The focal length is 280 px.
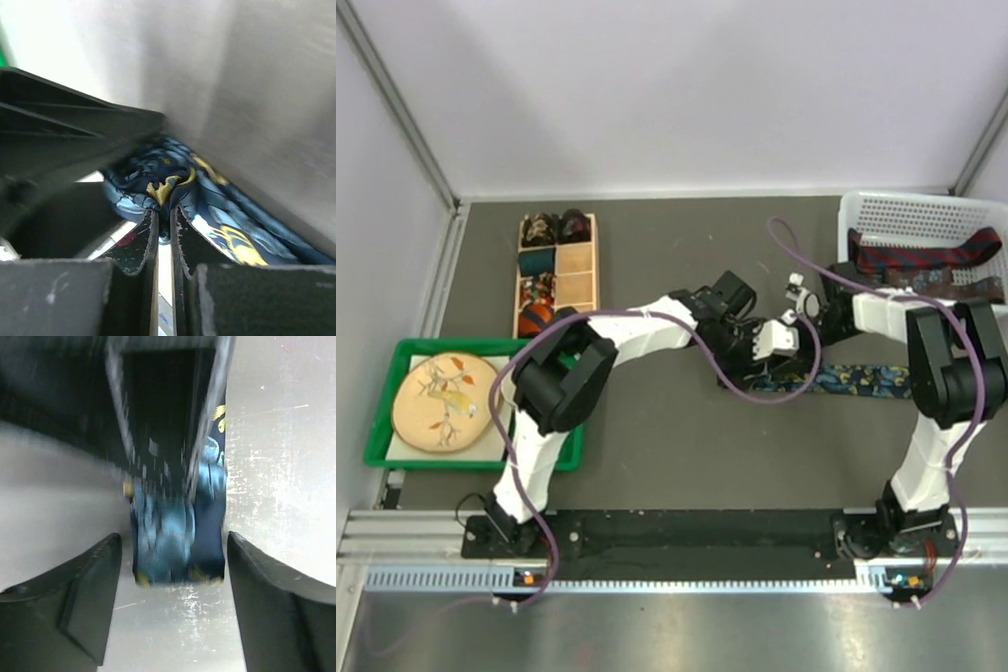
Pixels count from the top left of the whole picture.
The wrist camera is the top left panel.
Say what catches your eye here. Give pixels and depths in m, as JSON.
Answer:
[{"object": "small coil", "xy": [154, 175], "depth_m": 0.139}]

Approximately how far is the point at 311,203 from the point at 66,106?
0.383 ft

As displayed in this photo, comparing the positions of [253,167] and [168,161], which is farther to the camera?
[168,161]

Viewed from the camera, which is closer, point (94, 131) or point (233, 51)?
point (233, 51)

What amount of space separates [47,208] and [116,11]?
0.117 meters

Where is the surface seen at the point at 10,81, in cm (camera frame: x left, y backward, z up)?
(7.4, -13.0, 4.1)

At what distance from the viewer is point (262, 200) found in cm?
12.0

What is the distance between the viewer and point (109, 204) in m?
0.174

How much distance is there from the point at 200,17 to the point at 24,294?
101 mm

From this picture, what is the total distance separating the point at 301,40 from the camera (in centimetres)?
7.7

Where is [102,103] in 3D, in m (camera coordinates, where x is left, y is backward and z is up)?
(0.033, -0.138, 0.032)

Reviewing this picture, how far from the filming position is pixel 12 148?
117 mm

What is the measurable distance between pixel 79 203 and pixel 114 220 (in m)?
0.025

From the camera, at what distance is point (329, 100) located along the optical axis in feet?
0.258

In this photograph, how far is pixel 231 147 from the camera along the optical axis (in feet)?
0.391

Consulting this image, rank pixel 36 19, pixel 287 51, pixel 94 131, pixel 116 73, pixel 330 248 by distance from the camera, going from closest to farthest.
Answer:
pixel 287 51
pixel 330 248
pixel 94 131
pixel 116 73
pixel 36 19

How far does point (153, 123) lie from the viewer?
0.463ft

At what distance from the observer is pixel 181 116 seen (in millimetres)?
135
